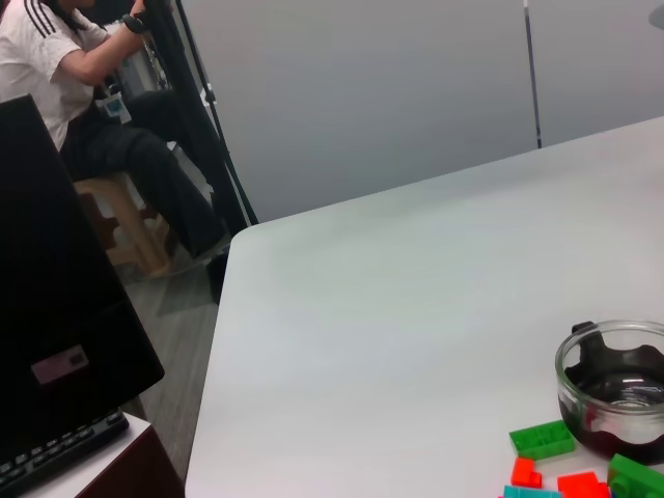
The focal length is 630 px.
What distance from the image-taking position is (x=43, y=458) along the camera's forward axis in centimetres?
73.1

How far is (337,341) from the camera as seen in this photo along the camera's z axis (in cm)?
48.6

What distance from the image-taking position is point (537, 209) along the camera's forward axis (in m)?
0.57

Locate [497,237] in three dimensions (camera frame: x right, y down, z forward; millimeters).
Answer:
(140, -13, 553)

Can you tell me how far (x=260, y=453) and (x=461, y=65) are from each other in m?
0.53

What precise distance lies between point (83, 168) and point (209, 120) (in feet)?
3.76

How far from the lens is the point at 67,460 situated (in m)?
0.73

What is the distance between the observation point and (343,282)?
0.56 meters

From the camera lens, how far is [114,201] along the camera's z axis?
211.6 cm

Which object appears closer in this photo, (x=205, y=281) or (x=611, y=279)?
(x=611, y=279)

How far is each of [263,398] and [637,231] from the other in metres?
0.32

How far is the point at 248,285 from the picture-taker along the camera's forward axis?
59.6 centimetres

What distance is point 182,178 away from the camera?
6.612ft

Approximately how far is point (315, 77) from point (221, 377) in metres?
0.42

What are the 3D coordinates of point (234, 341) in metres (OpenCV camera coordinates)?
(-0.086, 0.075, 0.523)

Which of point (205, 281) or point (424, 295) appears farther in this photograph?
point (205, 281)

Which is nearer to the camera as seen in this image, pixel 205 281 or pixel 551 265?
pixel 551 265

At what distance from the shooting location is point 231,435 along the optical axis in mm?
428

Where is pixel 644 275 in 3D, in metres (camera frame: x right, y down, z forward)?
(0.220, 0.017, 0.456)

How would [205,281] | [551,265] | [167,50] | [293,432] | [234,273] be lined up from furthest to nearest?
[205,281] > [167,50] > [234,273] > [551,265] > [293,432]

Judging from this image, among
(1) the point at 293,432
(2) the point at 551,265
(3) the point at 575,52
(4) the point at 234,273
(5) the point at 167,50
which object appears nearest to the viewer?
(1) the point at 293,432

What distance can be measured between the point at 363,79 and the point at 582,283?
407mm

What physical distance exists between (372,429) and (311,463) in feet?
0.14
